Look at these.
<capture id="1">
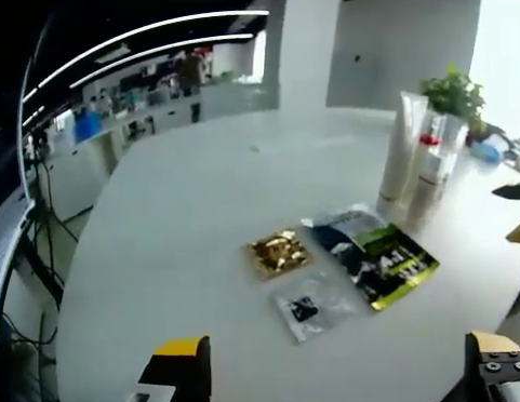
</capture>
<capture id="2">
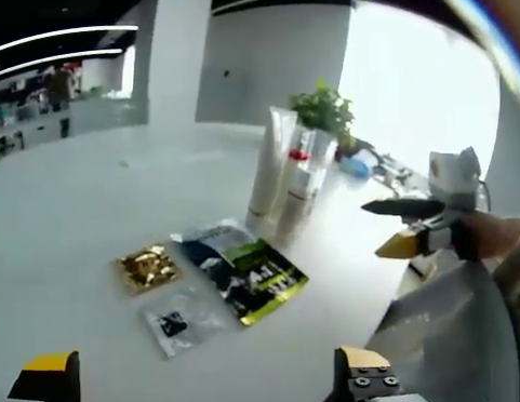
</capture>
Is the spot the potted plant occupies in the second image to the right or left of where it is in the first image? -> left
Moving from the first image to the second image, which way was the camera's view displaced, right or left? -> right
